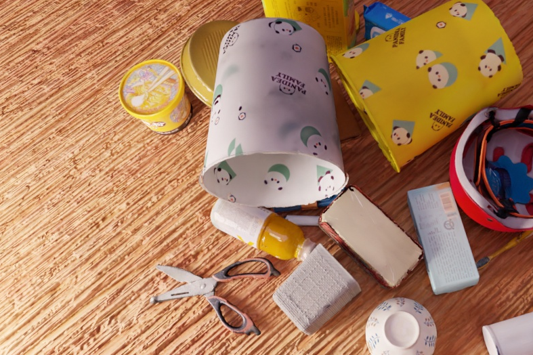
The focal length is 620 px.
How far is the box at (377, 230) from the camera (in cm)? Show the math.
Edge pixels: (332, 202), (409, 272)
Physical size: about 17.1 cm
Apparent size = sqrt((409 - 332)^2 + (272 - 202)^2) = 104 px
Distance from the camera = focal length * physical size / apparent size = 620 * 17.1 / 104 = 101.9 cm
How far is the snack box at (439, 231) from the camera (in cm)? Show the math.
Edge pixels: (429, 185), (458, 290)
Physical size: about 18.2 cm
Apparent size = sqrt((458 - 429)^2 + (290 - 185)^2) = 109 px
Distance from the camera = focal length * physical size / apparent size = 620 * 18.2 / 109 = 103.5 cm
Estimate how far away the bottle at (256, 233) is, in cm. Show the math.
Edge pixels: (213, 206), (310, 251)
Physical size: about 18.4 cm
Apparent size = sqrt((310 - 213)^2 + (251 - 206)^2) = 107 px
Distance from the camera = focal length * physical size / apparent size = 620 * 18.4 / 107 = 106.6 cm
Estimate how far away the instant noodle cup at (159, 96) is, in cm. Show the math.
Edge pixels: (158, 59), (158, 133)
Physical size: about 13.9 cm
Apparent size = 133 - 59 = 74 px
Distance from the camera = focal length * physical size / apparent size = 620 * 13.9 / 74 = 116.5 cm
